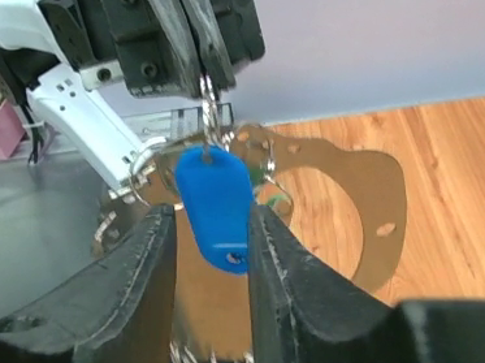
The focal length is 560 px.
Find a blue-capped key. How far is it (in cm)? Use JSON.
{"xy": [212, 173], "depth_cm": 15.2}
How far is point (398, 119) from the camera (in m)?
0.782
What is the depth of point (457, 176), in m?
0.696
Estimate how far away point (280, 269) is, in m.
0.096
